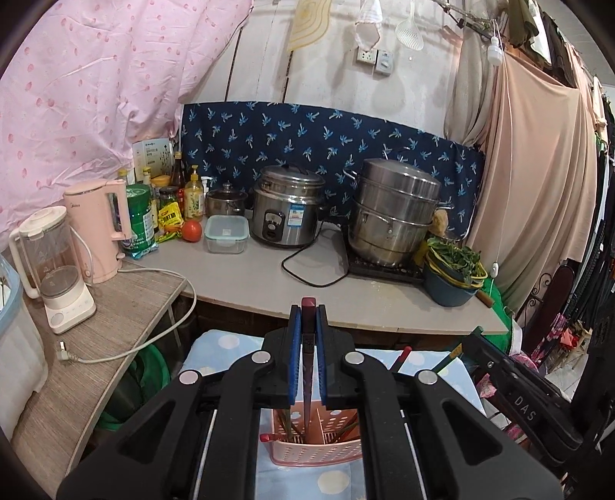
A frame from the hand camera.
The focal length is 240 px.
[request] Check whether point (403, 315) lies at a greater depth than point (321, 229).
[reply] no
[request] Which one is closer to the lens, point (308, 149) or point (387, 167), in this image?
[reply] point (387, 167)
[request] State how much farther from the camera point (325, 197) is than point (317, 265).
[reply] approx. 0.279 m
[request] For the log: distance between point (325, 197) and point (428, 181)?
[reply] approx. 0.529 m
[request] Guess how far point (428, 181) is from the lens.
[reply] approx. 0.612 m
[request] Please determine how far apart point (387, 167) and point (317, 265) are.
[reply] approx. 0.385 m
